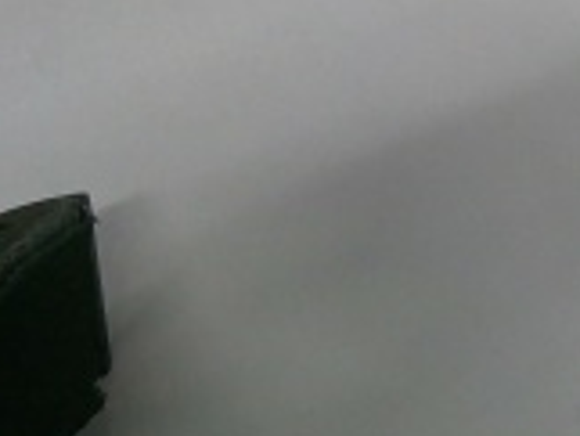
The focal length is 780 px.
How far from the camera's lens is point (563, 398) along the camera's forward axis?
95 millimetres

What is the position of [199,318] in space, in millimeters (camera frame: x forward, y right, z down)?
(105, -11, 13)

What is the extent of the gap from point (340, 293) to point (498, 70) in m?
0.041

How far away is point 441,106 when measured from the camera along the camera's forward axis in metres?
0.112

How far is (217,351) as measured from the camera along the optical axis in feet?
0.346

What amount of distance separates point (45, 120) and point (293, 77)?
0.037m

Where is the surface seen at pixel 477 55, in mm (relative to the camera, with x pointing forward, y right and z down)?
(114, 28, -24)

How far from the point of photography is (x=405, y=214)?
0.107 m

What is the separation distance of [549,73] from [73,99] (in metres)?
0.071

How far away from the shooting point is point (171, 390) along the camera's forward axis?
0.312ft

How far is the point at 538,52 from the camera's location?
0.368 feet

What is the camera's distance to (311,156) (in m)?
0.113

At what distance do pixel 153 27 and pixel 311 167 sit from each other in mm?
36

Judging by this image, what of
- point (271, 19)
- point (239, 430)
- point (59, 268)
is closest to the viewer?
point (59, 268)

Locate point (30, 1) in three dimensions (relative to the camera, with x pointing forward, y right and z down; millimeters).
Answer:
(131, -41, -35)

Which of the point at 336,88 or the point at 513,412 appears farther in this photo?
the point at 336,88

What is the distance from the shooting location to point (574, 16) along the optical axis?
114 millimetres

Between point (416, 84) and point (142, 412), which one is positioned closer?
point (142, 412)

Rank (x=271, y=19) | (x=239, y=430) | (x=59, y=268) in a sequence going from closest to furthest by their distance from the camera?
(x=59, y=268)
(x=239, y=430)
(x=271, y=19)

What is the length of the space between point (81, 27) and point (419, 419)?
7.9cm

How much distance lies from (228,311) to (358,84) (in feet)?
0.124

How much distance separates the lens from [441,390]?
0.323ft

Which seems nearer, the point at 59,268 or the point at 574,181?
the point at 59,268
